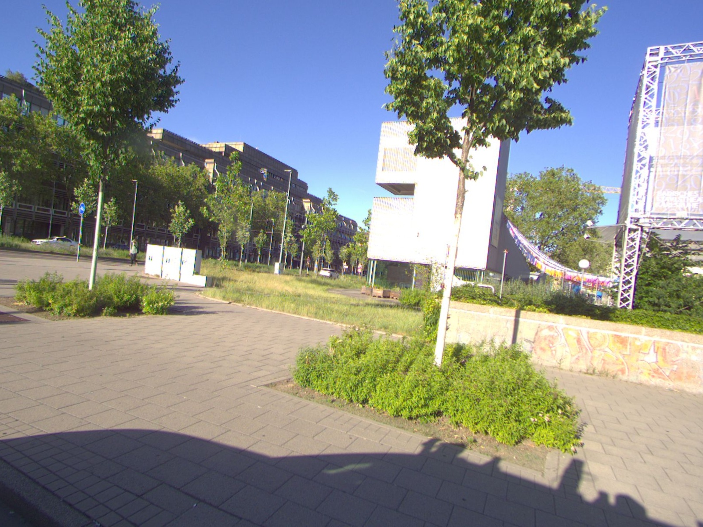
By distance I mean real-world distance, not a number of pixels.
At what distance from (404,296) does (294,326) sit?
16.1 meters

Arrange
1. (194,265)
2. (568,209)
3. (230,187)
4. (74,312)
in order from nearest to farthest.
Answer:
(74,312)
(194,265)
(230,187)
(568,209)

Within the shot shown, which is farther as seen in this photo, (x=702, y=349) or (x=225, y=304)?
(x=225, y=304)

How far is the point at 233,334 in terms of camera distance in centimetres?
738

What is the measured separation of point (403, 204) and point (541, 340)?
27.5 m

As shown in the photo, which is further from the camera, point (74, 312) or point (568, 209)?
point (568, 209)

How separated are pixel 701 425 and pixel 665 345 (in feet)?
7.55

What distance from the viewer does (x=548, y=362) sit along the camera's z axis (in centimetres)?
822

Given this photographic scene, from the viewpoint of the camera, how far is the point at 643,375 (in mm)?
7556

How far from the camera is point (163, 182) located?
71.7m

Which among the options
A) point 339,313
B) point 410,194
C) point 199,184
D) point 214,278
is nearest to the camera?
point 339,313

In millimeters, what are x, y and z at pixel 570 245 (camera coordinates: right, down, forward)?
(32915, -2496, 67398)

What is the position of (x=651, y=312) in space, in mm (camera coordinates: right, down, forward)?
(8138, 1311, 12237)

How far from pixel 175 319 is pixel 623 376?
8135 millimetres

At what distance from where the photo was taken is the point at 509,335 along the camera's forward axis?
8.53 m

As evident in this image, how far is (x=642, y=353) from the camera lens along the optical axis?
24.9ft

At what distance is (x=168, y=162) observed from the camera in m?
69.9

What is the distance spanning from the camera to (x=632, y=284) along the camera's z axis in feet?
48.8

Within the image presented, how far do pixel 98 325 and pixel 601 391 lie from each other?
26.0ft

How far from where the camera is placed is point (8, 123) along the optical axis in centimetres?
4801

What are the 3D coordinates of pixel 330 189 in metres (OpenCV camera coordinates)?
(-1.93, -6.23, 38.02)

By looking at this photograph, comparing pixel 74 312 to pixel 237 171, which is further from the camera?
pixel 237 171

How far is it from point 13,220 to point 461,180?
7163 centimetres
